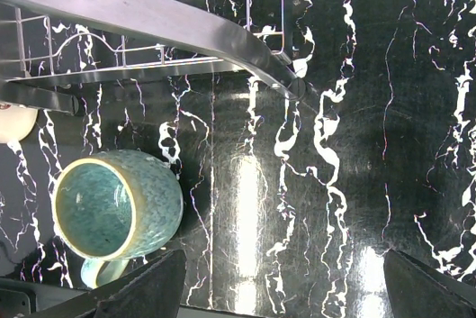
Looking at this photo, what's the depth of the handle at (x=95, y=277) (inches)? ~13.4 inches
Compute the depth of the teal mug at (x=117, y=199) in camera coordinates. [inches] ~15.1 inches
Tell me if the teal mug at (x=117, y=199) would slide into a 6.1 inches opening without touching the sides. yes
